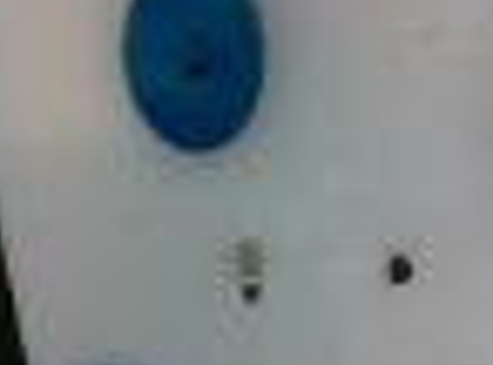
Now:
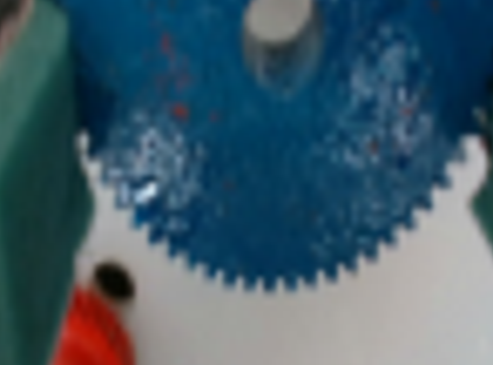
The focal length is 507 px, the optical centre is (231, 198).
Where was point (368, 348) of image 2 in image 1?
out of view
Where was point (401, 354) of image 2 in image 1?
out of view
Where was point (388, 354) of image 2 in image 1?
out of view
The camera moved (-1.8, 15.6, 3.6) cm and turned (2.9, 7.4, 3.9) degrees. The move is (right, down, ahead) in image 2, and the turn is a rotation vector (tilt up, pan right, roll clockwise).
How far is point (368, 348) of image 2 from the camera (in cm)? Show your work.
Match in image 1: out of view, so can't triangulate
Depth ≈ 35.6 cm
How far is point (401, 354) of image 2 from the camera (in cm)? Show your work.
Match in image 1: out of view, so can't triangulate
Depth ≈ 36.0 cm
